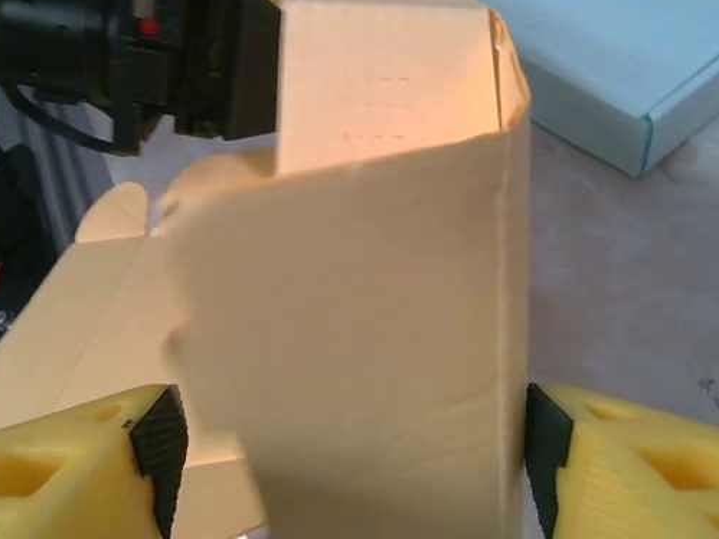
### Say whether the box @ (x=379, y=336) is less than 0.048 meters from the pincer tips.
Yes

